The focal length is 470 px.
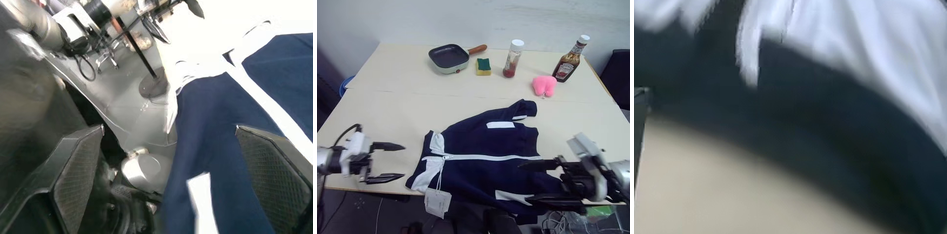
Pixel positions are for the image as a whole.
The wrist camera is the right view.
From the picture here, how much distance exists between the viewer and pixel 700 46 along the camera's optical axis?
0.175 meters

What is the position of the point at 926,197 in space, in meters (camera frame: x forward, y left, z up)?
(0.172, -0.048, -0.028)

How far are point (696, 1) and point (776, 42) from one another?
36 mm

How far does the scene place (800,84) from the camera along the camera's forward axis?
0.174 m

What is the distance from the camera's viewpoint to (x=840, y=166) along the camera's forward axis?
0.173 m

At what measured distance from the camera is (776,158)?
172 millimetres

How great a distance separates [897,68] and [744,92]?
58mm

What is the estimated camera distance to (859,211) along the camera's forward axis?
0.172m

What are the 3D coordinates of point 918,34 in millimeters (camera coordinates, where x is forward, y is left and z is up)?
(183, -50, 33)

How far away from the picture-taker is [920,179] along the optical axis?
0.173 metres

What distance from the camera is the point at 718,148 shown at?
0.558 feet

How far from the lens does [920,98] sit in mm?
178

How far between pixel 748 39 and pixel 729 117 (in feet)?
0.101

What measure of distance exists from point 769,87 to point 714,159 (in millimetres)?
34

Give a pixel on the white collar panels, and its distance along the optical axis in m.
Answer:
(853, 25), 0.181 m
